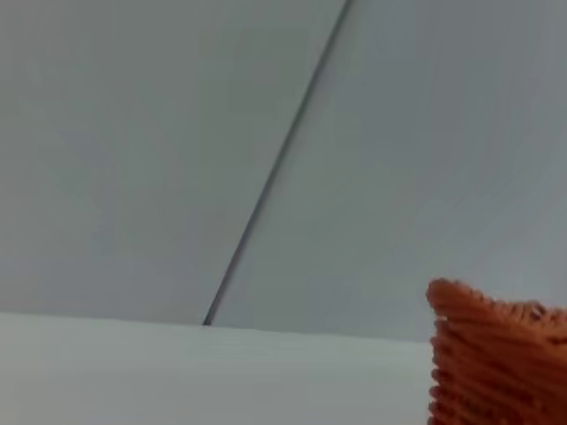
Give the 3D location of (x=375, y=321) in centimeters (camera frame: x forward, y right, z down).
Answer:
(54.8, 4.7, 5.6)

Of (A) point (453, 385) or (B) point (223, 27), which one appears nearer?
(A) point (453, 385)

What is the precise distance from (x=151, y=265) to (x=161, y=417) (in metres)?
0.079

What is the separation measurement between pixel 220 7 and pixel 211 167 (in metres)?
0.071

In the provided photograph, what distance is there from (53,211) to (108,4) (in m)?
0.084

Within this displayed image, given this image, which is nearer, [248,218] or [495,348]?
[495,348]

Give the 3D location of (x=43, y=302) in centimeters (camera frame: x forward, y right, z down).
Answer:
(40.6, -9.6, 3.6)

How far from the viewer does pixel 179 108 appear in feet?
1.311

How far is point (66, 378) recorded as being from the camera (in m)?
0.369

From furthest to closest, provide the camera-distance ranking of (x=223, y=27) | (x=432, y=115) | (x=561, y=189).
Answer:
(x=561, y=189), (x=432, y=115), (x=223, y=27)

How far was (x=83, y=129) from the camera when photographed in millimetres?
378

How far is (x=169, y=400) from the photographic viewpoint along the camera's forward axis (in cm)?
38.8

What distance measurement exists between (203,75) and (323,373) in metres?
0.160

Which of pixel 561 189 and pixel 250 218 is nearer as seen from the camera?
pixel 250 218

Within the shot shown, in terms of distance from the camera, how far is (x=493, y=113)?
0.516 m

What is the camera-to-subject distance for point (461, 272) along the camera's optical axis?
1.861 feet

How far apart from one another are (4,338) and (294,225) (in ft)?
0.489

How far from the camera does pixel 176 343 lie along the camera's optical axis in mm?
442

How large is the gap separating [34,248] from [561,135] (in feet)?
0.975

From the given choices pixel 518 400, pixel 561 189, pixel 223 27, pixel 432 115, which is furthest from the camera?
pixel 561 189

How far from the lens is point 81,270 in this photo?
0.411 metres

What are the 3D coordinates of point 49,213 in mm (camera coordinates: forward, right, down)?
(387, -89, 1)

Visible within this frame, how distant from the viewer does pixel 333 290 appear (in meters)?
0.513
